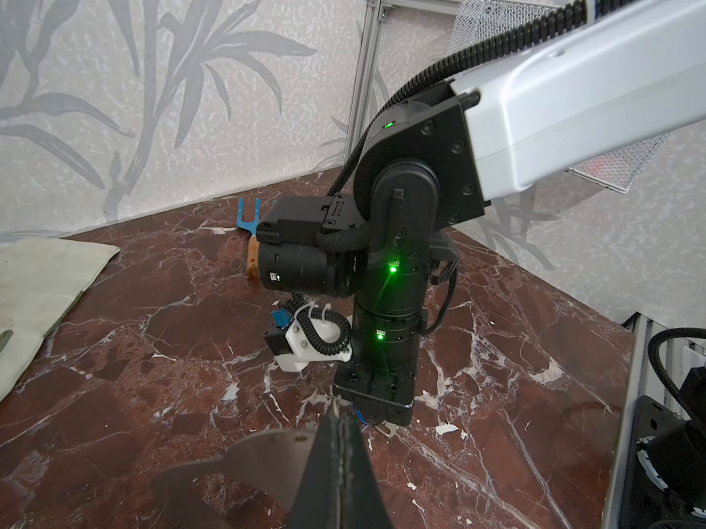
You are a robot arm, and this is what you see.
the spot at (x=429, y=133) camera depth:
14.7 cm
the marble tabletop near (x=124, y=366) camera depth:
32.0 cm
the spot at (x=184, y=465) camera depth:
26.7 cm
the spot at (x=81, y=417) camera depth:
27.7 cm
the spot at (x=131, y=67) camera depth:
44.1 cm
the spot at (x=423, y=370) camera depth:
39.4 cm
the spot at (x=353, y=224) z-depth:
19.6 cm
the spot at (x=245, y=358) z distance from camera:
35.7 cm
